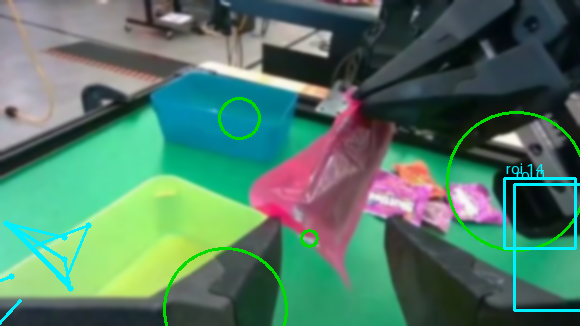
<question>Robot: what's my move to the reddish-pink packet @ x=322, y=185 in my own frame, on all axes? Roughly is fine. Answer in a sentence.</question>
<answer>The arm brings its fingertips to the reddish-pink packet @ x=322, y=185 by translating the gripper 0 cm to the left, 1 cm up and 2 cm forward.</answer>
